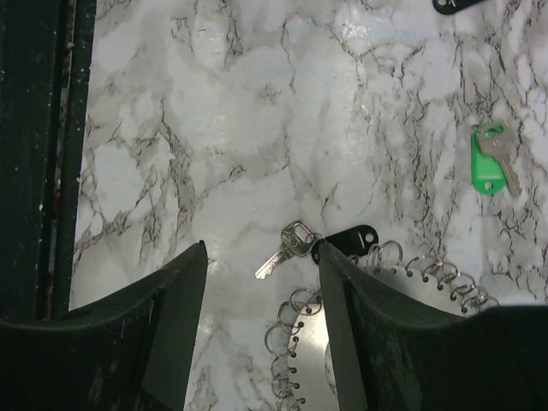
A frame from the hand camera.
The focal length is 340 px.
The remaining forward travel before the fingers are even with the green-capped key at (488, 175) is 8.3 cm.
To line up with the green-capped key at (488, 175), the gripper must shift right.
